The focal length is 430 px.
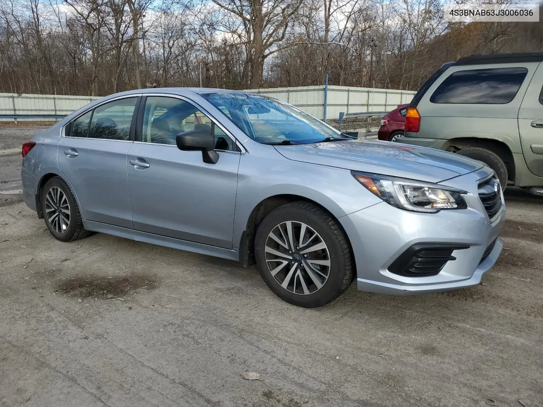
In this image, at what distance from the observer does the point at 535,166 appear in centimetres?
536

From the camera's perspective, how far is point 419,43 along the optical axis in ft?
138

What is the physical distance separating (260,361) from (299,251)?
81 cm

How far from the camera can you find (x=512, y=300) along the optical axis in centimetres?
324

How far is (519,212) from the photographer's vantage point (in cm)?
581

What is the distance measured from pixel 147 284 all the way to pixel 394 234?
209 centimetres

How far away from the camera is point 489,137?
556cm

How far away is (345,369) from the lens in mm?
2439

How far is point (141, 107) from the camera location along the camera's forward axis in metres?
3.95

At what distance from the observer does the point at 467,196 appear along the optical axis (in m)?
2.79

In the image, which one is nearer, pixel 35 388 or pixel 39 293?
pixel 35 388

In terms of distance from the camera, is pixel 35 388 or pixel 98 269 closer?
pixel 35 388

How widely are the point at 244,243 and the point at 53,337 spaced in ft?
4.65

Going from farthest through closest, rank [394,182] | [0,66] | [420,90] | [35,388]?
[0,66], [420,90], [394,182], [35,388]

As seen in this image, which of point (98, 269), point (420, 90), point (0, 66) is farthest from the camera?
point (0, 66)

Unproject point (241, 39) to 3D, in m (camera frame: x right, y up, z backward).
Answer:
(-2.28, 12.48, -32.69)

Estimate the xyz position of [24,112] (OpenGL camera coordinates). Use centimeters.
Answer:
(-1715, 633, -2986)

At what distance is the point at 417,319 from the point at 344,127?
630 inches

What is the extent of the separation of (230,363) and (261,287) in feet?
3.55

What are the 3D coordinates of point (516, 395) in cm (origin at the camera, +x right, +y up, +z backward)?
(125, -98, -219)

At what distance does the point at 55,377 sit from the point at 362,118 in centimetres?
2225

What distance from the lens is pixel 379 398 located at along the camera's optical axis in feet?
7.23

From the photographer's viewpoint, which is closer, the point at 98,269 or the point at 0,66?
the point at 98,269
